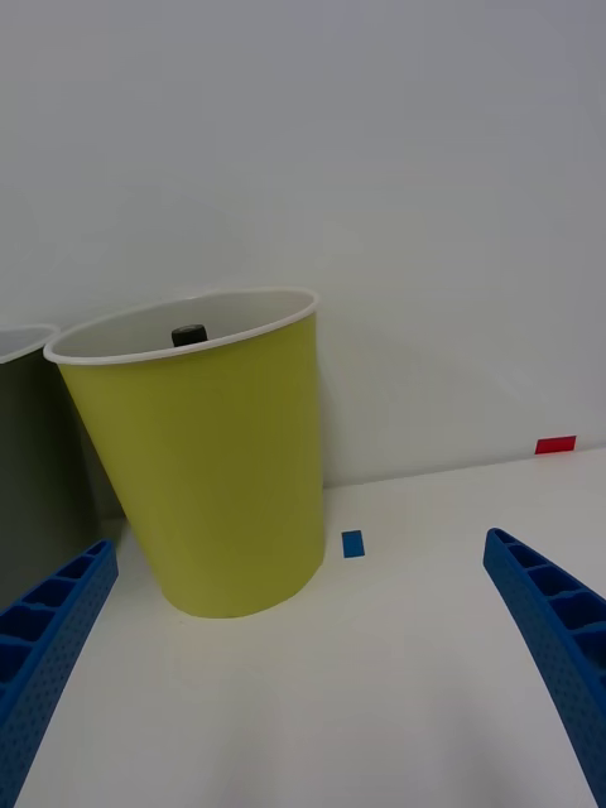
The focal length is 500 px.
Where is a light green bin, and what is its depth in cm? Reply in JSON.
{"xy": [216, 467], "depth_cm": 33.5}
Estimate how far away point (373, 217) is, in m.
0.441
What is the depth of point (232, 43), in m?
0.388
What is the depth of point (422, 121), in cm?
41.1
